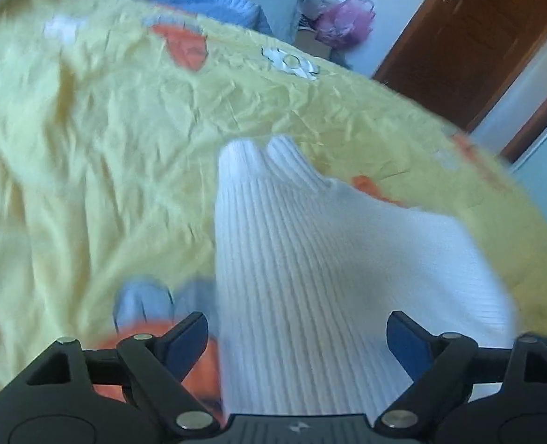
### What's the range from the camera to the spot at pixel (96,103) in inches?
9.7 inches

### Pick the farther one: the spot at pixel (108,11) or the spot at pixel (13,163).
the spot at pixel (108,11)

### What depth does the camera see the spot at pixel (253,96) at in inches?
13.9 inches

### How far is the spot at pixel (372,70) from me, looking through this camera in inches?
81.8 inches

